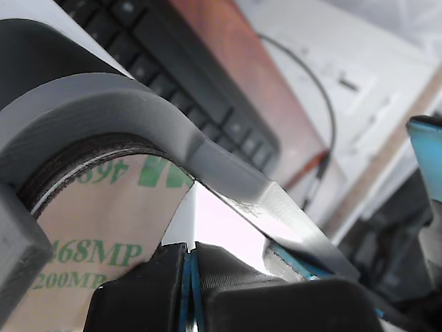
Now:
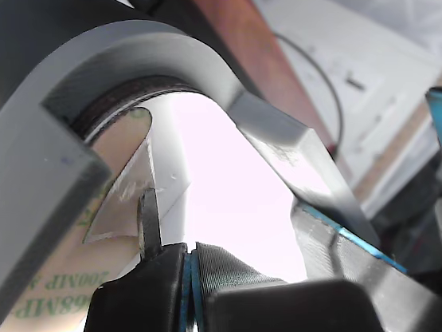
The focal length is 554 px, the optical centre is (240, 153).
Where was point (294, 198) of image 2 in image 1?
[265, 239]
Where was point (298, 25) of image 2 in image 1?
[290, 27]
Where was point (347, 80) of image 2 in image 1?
[340, 80]
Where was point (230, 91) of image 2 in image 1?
[188, 141]
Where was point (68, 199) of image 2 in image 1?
[12, 280]
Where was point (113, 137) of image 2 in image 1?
[61, 204]
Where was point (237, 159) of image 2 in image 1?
[200, 210]
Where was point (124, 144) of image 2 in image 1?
[74, 210]
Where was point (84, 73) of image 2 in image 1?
[28, 139]
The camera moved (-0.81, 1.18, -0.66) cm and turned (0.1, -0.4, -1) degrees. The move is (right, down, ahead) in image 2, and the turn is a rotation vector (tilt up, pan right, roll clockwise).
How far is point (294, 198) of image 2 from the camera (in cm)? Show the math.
Match in image 1: (265, 239)
Lens distortion: small
With the camera's turn undone = (265, 239) rotated by (-0.1, 0.4, 1) degrees = (267, 240)
Disparity in y = 240 - 198 = 42 px
Pixels from centre = 240 - 153 = 87 px
Depth = (focal length * move down - pixels from centre * move ahead) / disparity = (554 * 1.18 - 87 * (-0.66)) / 42 = (653.72 - (-57.42)) / 42 = 711.14 / 42 = 16.9 cm
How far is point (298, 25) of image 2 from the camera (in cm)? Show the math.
Match in image 1: (290, 27)
Lens distortion: small
With the camera's turn undone = (290, 27) rotated by (-0.1, 0.4, 1) degrees = (296, 29)
Disparity in y = 29 - 25 = 4 px, too small to triangulate
Depth by eye: about 186.8 cm
